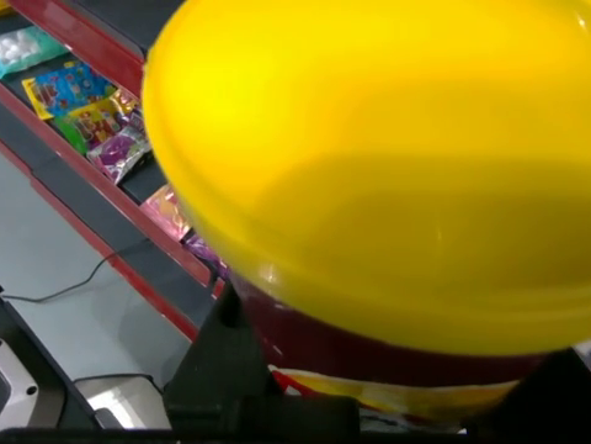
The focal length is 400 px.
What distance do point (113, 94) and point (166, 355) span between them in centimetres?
67.0

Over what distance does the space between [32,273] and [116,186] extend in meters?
0.644

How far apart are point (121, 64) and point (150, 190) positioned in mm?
442

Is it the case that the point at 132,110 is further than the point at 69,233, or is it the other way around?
the point at 69,233

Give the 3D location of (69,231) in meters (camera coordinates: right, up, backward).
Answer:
(-0.681, -0.029, -1.295)

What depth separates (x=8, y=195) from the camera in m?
1.357

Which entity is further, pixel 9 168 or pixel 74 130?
pixel 9 168

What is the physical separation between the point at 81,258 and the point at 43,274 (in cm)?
10.8

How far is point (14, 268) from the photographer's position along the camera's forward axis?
1.249 m

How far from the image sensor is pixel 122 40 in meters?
0.378

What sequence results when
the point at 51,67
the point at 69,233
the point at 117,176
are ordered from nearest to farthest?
the point at 117,176 < the point at 51,67 < the point at 69,233

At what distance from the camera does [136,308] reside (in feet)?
3.879

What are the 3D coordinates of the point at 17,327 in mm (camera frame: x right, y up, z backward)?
(-267, -102, -417)

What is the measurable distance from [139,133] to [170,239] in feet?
0.796

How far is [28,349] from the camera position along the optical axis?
0.405 meters

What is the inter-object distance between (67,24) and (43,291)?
3.348 feet

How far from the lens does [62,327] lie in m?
1.168

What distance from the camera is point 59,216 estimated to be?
1.317m

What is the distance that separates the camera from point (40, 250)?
1.270 metres

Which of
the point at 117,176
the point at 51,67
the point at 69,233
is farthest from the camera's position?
the point at 69,233

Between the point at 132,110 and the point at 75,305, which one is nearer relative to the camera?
the point at 132,110

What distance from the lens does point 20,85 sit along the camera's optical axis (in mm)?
938

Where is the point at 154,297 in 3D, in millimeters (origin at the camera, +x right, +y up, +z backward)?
(-370, -202, -1113)
